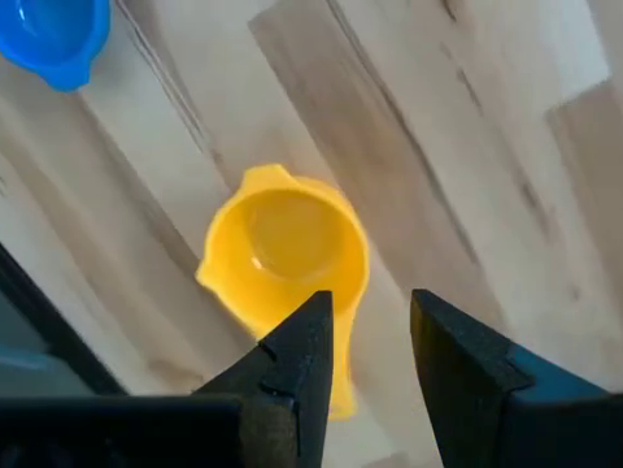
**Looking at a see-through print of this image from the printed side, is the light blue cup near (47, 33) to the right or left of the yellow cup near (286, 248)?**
Left

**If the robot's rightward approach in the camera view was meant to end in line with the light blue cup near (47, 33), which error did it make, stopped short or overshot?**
Overshot

